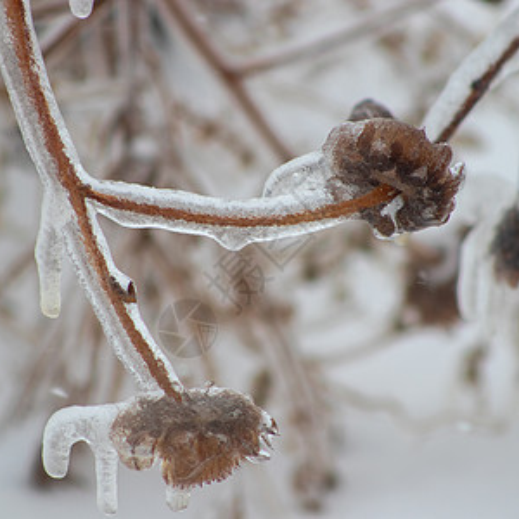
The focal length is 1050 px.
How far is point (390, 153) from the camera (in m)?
0.098
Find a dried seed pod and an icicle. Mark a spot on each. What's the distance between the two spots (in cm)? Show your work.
Dried seed pod: pixel (192, 435), depth ≈ 9.7 cm
Icicle: pixel (480, 239), depth ≈ 12.9 cm
Offset in the image plane ≈ 3.8 cm
Depth offset = 12.9 − 9.7 = 3.2 cm
Total distance = √(offset in the image plane² + depth offset²) = √(3.8² + 3.2²) = 5.0 cm
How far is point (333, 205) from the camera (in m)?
0.098
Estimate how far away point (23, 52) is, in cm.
9.6
